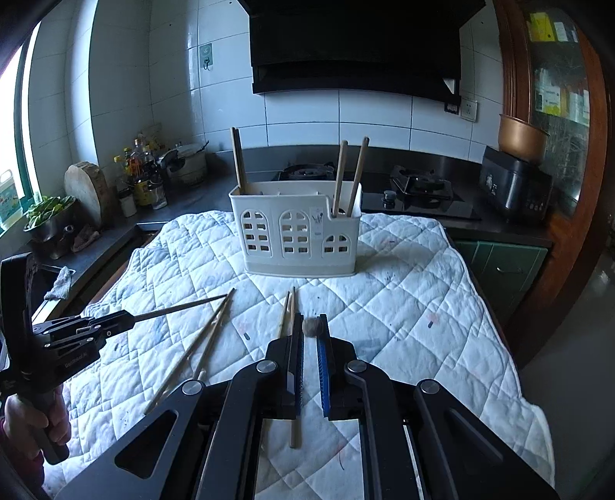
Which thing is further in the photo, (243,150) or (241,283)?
(243,150)

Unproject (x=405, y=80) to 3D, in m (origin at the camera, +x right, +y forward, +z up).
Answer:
(0.401, 0.738, 0.707)

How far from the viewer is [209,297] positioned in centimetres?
35.7

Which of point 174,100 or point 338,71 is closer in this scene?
point 338,71

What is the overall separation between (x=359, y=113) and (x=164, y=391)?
1.115 m

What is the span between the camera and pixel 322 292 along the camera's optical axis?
0.361m

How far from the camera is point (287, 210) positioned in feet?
1.083

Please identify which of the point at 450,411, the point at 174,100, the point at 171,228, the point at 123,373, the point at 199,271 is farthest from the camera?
the point at 174,100

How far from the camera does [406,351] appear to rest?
0.263 meters

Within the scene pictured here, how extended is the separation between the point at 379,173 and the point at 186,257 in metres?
0.883

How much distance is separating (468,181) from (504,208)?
40.3 centimetres

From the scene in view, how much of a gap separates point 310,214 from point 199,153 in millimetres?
872

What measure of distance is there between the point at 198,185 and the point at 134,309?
2.574 ft

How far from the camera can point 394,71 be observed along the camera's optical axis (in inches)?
28.62

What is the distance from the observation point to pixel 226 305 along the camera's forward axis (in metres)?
0.338

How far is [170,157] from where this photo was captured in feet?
2.639

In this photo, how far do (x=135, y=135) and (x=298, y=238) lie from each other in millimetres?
1132

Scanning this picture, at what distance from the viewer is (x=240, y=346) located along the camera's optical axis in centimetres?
27.9

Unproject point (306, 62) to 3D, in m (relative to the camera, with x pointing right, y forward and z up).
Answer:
(-0.003, 0.758, 0.773)

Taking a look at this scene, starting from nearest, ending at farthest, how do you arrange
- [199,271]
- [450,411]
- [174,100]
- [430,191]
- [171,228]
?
[450,411] < [199,271] < [171,228] < [430,191] < [174,100]

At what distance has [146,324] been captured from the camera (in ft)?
0.987

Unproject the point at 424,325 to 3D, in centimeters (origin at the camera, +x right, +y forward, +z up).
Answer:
(16.5, 29.3, -10.5)
